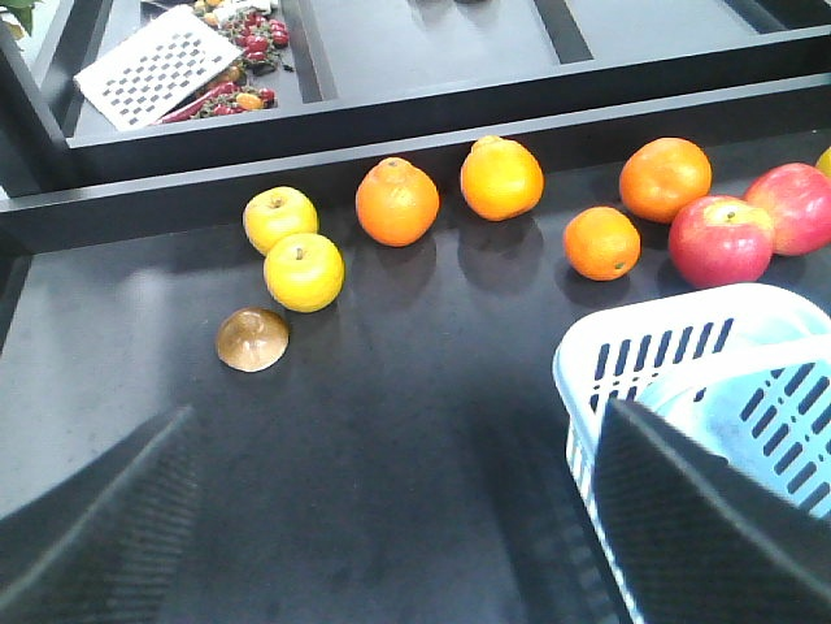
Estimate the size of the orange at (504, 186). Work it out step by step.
True span: about 9.5 cm
Edges: (480, 138), (518, 214)
Span in pixels = sqrt((518 - 480)^2 + (214 - 138)^2) = 85 px
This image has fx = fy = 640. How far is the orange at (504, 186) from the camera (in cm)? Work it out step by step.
Depth = focal length * true span / span in pixels = 640 * 9.5 / 85 = 71.5 cm
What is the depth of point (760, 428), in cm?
52.3
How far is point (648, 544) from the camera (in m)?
0.101
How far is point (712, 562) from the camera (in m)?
0.083
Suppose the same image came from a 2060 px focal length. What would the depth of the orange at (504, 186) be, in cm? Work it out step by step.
Depth = focal length * true span / span in pixels = 2060 * 9.5 / 85 = 230.2 cm
